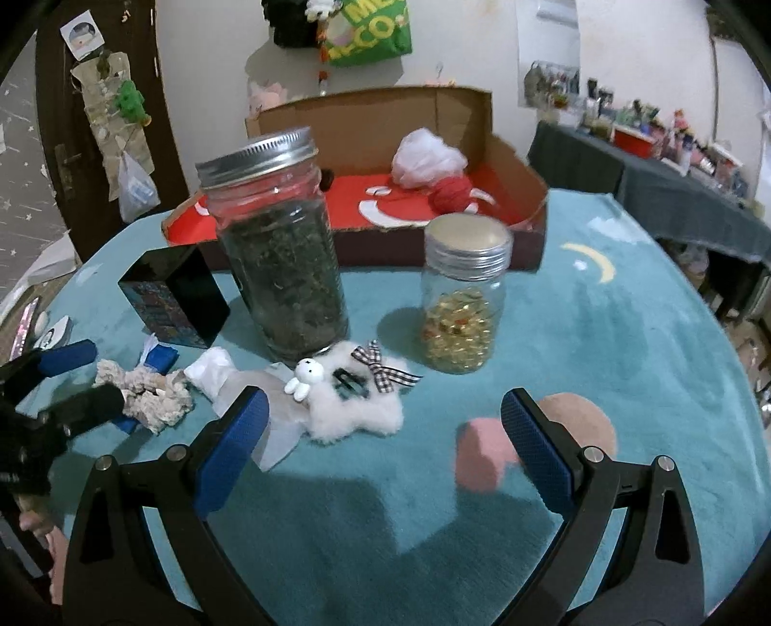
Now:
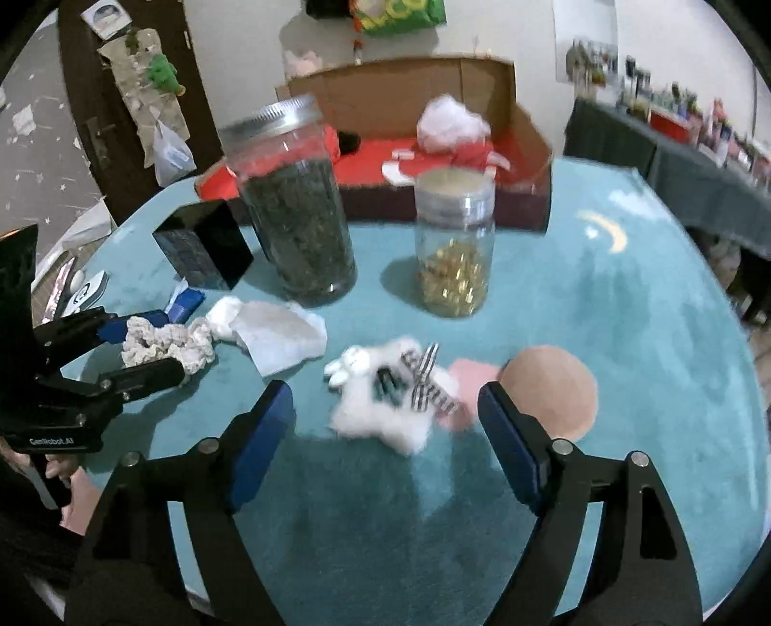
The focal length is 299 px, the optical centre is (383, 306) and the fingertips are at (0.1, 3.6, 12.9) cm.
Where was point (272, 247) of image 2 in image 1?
[257, 304]
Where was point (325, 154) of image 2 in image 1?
[321, 200]
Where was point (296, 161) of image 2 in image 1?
[287, 206]
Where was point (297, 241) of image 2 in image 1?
[289, 299]
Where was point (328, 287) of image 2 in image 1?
[322, 348]
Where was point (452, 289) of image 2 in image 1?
[463, 344]
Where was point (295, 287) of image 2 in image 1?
[284, 348]
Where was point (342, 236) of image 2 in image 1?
[338, 291]
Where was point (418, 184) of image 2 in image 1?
[427, 233]
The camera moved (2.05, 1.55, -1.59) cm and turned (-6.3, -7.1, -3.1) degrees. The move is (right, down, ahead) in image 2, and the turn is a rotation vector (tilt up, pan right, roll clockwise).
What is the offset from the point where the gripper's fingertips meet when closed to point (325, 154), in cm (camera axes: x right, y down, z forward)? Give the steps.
Same point in image 1: (321, 200)
Lens distortion: significant, but it mostly cancels in the depth
With the camera's turn undone = (321, 200) rotated by (6.3, 7.1, 3.1) degrees = (364, 161)
Parallax in x = 364 − 325 = 39 px
Pixels from centre = 364 − 383 = -19 px
Depth = (focal length × move right − pixels from centre × move ahead) / parallax = (299 × 2.05 − (-19) × (-1.59)) / 39 = (612.95 − 30.21) / 39 = 582.74 / 39 = 14.9 cm
Right of the camera ≈ -3.2 cm
Down from the camera ≈ -8.5 cm
From the fingertips = (right, down, depth) − fingertips = (-3.2, -8.5, 14.9) − (0.1, 3.6, 12.9) = (-3.3, -12.1, 2.0) cm
Between the fingers? no
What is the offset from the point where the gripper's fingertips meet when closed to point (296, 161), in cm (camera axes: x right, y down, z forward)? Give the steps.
Same point in image 1: (287, 206)
Lens distortion: too large to triangulate
Depth ≈ 12.9 cm
Right of the camera ≈ -4.2 cm
Down from the camera ≈ -7.1 cm
From the fingertips = (right, down, depth) − fingertips = (-4.2, -7.1, 12.9) − (0.1, 3.6, 12.9) = (-4.3, -10.7, 0.0) cm
Between the fingers? no
